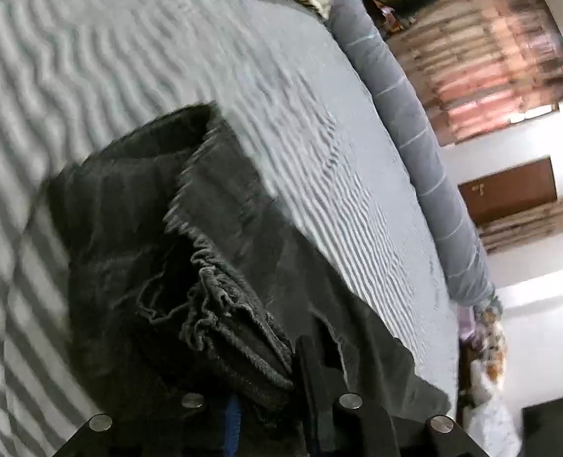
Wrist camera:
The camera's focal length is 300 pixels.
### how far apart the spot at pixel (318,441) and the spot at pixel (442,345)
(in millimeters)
964

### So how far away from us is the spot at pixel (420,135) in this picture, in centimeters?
93.4

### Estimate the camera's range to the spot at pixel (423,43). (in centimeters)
264.1

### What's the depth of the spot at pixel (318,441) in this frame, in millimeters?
60

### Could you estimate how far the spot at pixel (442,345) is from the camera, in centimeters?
81.6

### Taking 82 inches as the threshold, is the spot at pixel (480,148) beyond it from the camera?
Yep

